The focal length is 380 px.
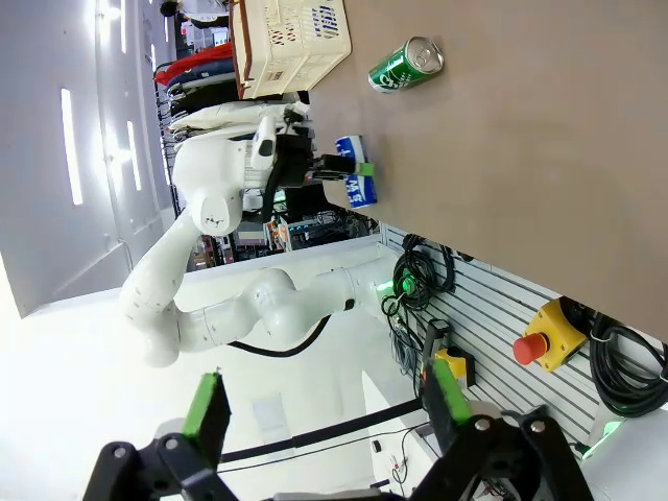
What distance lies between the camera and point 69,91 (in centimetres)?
282.1

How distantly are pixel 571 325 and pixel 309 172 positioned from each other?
1.591 feet

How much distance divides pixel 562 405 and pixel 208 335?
755 millimetres

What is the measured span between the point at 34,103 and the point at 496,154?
3.374 meters

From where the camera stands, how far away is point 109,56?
13.196 ft

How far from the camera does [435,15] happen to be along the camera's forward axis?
15.33 inches

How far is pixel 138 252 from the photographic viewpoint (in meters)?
4.428

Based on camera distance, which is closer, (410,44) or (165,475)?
(165,475)

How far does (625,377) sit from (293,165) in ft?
1.967

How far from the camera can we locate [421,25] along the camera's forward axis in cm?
42.8

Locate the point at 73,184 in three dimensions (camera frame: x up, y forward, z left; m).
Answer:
(0.691, 2.848, 2.412)

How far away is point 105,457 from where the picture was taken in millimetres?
83

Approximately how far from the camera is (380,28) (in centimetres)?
53.2

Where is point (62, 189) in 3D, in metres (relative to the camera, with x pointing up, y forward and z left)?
(0.601, 2.617, 2.355)

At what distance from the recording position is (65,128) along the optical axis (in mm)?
2734

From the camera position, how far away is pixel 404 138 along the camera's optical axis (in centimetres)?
56.6

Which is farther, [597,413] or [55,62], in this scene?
[55,62]

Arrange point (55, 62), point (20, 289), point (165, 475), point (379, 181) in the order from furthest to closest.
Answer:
point (55, 62) > point (20, 289) > point (379, 181) > point (165, 475)

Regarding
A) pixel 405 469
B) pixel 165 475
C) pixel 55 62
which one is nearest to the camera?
pixel 165 475

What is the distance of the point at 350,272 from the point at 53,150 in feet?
10.005

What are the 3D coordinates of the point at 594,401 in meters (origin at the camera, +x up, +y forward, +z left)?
(-0.202, 0.418, -0.369)

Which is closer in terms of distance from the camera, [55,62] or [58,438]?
[58,438]

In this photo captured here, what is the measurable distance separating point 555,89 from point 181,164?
55.3 centimetres
